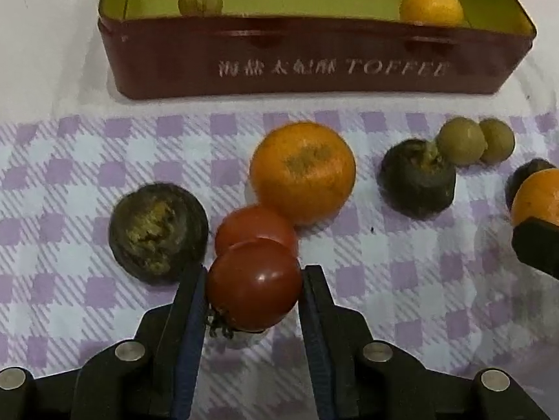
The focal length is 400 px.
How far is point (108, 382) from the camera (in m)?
0.067
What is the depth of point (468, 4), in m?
0.238
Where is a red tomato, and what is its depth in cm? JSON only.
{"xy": [254, 284], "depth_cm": 10.5}
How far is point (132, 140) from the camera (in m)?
0.179
